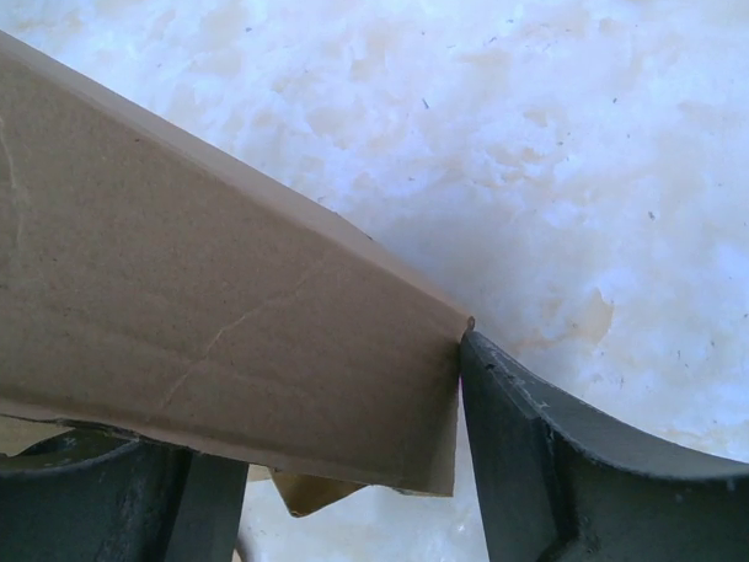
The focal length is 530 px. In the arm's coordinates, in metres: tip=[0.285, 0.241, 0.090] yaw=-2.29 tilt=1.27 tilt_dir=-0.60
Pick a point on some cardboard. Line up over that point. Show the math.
Cardboard: pixel (105, 284)
Where the gripper would land: (361, 343)
Error right in the picture ≈ -0.006 m
Error up in the picture ≈ -0.010 m, after correcting for the viewing angle (in raw pixels, the point is above the landing spot)
Picture right, in the arm's axes = (cos(yaw), sin(yaw)) = (cos(-2.29), sin(-2.29)) = (-0.659, -0.752)
Picture up, in the arm's axes = (-sin(yaw), cos(yaw)) = (0.752, -0.659)
Move = error right × picture right + error up × picture up = -0.006 × (-0.659, -0.752) + (-0.010) × (0.752, -0.659) = (-0.004, 0.011) m
Target = tip + move = (0.285, 0.241) + (-0.004, 0.011) = (0.281, 0.252) m
Length of the move = √((-0.004)² + 0.011²) = 0.012 m
Lined up to begin with (within 0.02 m)? 0.012 < 0.02, so yes
